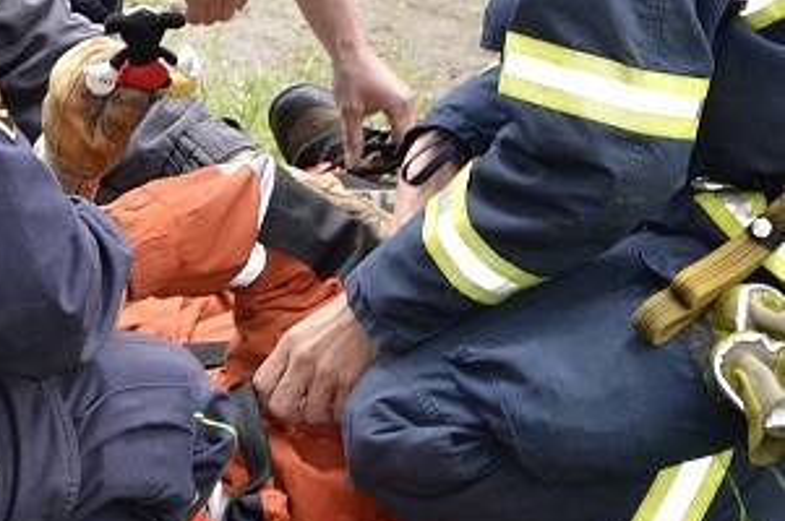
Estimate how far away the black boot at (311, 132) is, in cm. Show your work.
Edge pixels: (305, 82), (305, 170)
Physical size ≈ 14.0 cm
Size in the image = 170 - 82 = 88 px
Focal length ≈ 2870 px
Distance = focal length * physical size / size in the image = 2870 * 14.0 / 88 = 456.6 cm
